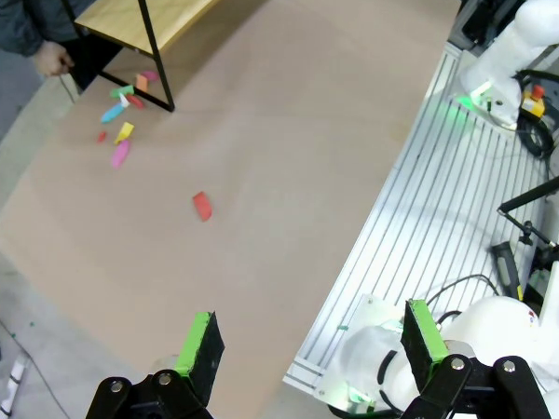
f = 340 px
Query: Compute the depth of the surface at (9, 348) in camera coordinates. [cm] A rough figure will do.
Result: 117
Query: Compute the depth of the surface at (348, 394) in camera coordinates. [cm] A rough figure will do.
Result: 61
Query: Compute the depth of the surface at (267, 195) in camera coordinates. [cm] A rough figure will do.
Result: 56
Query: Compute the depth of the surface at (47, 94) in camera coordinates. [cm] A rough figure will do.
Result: 148
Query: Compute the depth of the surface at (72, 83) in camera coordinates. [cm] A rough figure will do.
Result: 149
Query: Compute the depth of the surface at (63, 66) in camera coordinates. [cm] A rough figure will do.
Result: 70
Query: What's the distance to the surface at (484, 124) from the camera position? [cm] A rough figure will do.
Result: 83
